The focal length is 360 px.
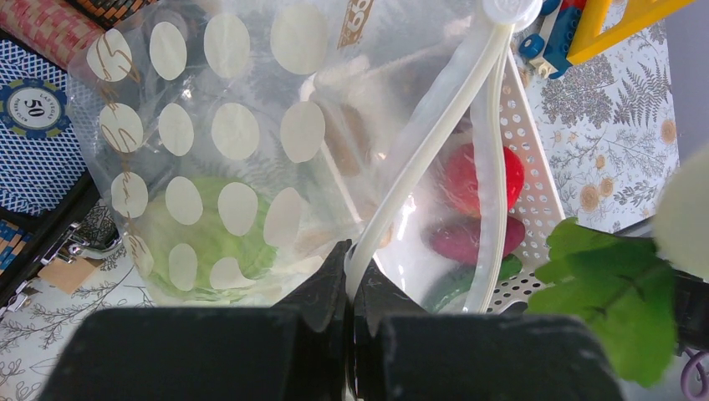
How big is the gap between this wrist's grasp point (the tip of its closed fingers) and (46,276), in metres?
0.240

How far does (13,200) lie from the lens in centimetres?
24.1

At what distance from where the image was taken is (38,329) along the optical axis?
0.269m

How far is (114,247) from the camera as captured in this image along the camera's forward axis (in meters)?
0.281

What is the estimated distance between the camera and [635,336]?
0.160 metres

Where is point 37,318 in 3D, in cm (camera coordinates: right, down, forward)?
(-24.1, 8.6, 26.8)

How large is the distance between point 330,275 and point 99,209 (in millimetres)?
264

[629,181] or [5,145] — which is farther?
[629,181]

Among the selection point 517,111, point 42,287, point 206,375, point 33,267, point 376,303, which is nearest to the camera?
point 206,375

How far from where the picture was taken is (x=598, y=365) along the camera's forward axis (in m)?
0.031

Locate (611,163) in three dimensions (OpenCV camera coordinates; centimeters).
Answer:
(37.3, -6.0, 52.0)

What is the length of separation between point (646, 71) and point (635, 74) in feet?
0.097

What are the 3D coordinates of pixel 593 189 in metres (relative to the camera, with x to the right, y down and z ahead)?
(0.337, -0.022, 0.507)

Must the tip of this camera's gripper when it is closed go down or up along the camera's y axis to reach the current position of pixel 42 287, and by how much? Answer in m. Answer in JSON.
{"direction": "down", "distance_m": 0.044}

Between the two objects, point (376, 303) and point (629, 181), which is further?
point (629, 181)

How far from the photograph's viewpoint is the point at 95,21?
0.250 metres

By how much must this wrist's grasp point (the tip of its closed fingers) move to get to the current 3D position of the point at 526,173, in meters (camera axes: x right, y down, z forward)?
(0.181, -0.051, 0.228)

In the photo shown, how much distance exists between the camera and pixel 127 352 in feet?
0.102

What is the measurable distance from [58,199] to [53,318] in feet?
0.318

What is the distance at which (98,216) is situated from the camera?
0.280 meters

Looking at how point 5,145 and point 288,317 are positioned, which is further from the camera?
point 5,145

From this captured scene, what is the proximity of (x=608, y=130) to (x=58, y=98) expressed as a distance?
24.93 inches

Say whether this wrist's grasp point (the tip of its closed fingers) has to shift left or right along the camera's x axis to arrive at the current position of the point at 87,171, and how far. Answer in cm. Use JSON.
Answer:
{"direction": "left", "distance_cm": 18.8}

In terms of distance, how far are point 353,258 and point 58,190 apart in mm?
250

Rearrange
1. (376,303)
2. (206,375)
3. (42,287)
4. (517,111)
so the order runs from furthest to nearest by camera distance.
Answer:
(517,111)
(42,287)
(376,303)
(206,375)

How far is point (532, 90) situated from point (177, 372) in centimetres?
51.3

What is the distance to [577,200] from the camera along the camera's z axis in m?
0.494
